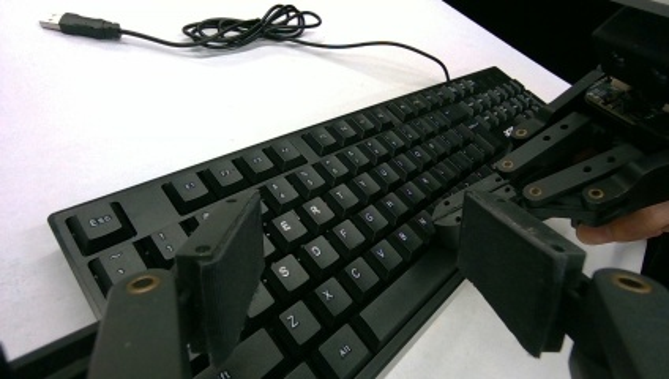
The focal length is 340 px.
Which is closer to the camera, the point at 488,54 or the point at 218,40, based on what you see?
the point at 218,40

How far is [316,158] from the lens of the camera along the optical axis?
0.202 meters

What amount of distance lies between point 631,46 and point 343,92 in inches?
7.56

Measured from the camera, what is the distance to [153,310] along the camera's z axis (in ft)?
0.200

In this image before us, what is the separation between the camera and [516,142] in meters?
0.193

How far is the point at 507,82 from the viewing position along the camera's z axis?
37.2 centimetres

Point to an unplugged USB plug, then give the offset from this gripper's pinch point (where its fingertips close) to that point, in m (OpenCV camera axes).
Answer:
(79, 24), offset (-0.183, -0.120, 0.118)

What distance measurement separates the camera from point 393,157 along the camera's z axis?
229mm

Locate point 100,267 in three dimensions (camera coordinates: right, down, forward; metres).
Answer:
(-0.087, 0.029, 0.126)

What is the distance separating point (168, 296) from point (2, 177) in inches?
6.07

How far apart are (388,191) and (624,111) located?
120mm

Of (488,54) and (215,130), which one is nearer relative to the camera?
(215,130)

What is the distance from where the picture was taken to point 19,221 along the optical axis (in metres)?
0.146

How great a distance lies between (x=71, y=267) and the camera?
0.413 feet

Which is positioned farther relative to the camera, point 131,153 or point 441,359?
point 131,153

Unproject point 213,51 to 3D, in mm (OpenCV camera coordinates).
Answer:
(-97, -111, 273)

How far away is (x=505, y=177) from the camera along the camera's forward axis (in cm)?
18.1
